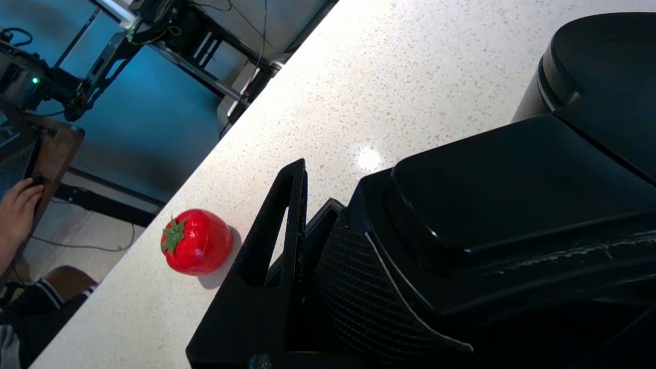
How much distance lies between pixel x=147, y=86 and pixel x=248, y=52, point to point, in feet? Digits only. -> 2.0
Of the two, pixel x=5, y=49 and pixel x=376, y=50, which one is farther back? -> pixel x=5, y=49
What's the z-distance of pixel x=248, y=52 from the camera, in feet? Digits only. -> 4.0
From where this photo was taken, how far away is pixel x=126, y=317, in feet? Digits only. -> 1.7
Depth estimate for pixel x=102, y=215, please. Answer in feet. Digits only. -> 5.0
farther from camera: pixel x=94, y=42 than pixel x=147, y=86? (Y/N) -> N
